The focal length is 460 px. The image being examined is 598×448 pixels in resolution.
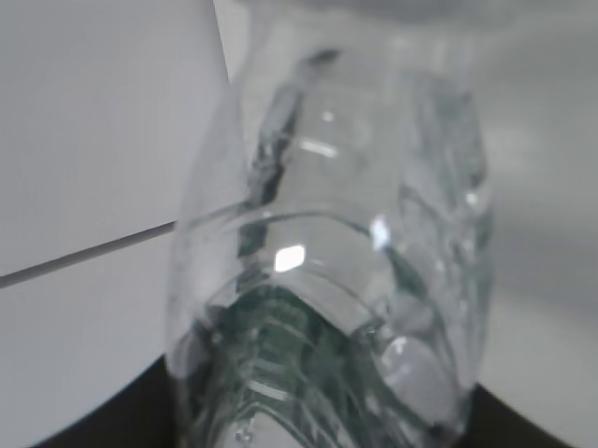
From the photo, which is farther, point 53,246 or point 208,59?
point 208,59

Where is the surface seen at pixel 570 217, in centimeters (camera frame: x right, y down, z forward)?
(11.6, 0.4, 19.9)

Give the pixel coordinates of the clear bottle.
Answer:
[337,262]

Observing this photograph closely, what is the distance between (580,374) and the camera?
0.215 meters

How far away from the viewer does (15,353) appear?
1.087 feet

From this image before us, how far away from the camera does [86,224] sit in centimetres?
35.0

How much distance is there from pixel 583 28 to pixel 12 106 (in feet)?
1.093

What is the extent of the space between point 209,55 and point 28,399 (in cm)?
30.5

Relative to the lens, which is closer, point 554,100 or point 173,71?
point 554,100

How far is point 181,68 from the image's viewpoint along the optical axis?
38.5cm

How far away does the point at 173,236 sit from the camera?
0.394 metres

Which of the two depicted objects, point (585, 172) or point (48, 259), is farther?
point (48, 259)

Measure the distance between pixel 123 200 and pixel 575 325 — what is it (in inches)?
12.28

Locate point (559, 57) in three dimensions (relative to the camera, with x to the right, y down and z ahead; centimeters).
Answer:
(10.4, -6.0, 18.5)

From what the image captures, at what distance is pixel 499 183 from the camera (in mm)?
221

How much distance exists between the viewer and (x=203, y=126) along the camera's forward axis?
401mm

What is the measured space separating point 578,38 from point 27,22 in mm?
330

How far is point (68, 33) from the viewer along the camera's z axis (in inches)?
13.08
